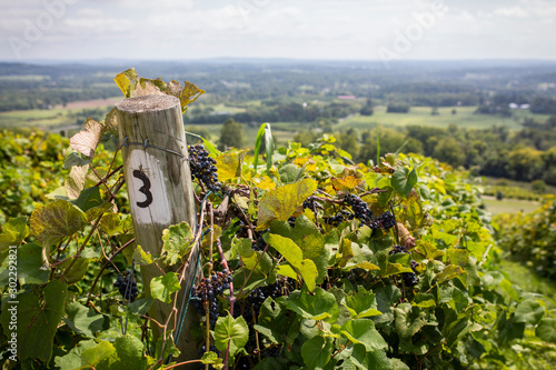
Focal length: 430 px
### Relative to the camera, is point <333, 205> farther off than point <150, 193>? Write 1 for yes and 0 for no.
1

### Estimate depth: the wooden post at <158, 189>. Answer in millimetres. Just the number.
782

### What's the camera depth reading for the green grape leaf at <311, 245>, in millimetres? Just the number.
806

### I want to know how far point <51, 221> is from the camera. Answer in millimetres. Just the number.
790

